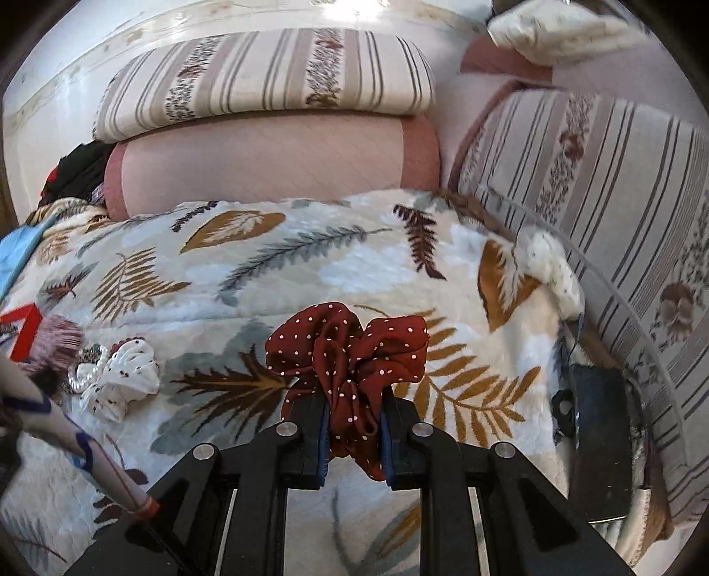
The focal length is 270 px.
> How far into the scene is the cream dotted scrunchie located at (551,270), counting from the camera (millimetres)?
233 mm
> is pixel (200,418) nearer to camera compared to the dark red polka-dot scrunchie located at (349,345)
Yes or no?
No
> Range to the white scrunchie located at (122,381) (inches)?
5.7 in
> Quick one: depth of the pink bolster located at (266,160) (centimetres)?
45.6 cm
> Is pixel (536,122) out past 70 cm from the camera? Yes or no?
No
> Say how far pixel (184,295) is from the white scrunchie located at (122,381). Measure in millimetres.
135 mm
